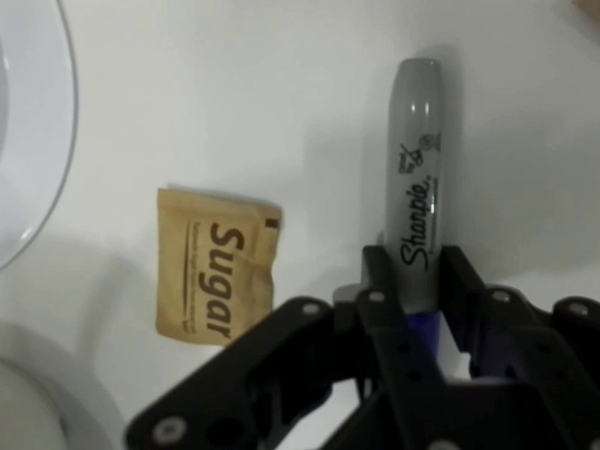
Q: Distance from camera to the marker @ (414, 162) minus distance to the point at (146, 429): what is it?
A: The marker @ (414, 162) sits 6.4 centimeters further back.
Q: How much distance separates the camera from the point at (484, 62)?
A: Depth: 14.7 centimeters.
Q: Distance, the marker @ (414, 162) to the point at (394, 156)?
A: Approximately 0.7 centimeters.
Q: Camera-to-point at (454, 203) range?
A: It's about 15.9 centimeters away.
